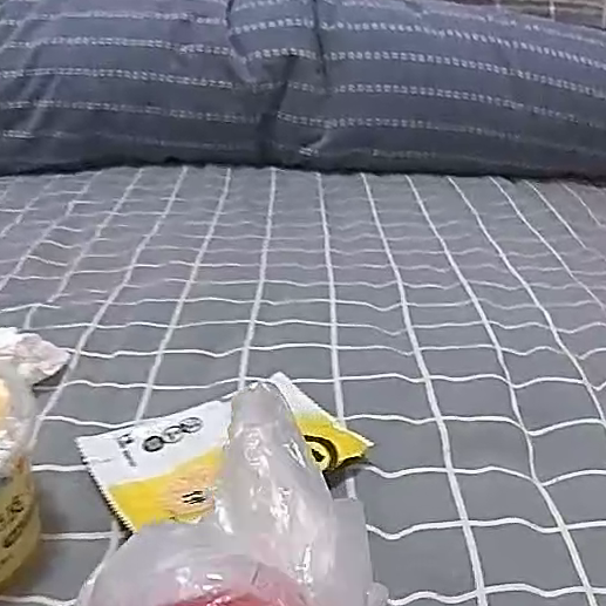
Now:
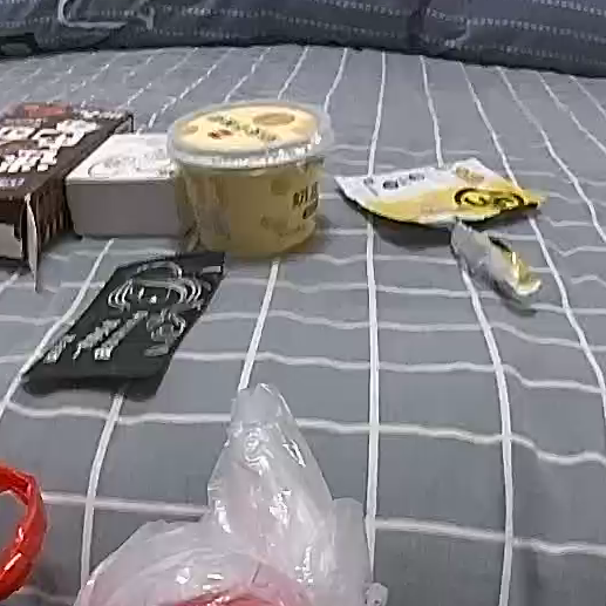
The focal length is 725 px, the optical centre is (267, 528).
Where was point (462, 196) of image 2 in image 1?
hidden
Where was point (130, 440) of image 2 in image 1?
out of view
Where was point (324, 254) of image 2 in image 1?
[42, 593]
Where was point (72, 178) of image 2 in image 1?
out of view
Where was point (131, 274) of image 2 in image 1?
out of view
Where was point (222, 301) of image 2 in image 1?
out of view
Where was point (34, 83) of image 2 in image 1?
out of view
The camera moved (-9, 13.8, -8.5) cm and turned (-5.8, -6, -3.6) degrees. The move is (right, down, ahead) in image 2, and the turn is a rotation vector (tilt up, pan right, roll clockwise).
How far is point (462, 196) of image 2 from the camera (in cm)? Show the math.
Match in image 1: hidden, so can't triangulate
Depth by eye ≈ 39.6 cm
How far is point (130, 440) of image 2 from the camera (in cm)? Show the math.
Match in image 1: out of view, so can't triangulate
Depth by eye ≈ 26.3 cm
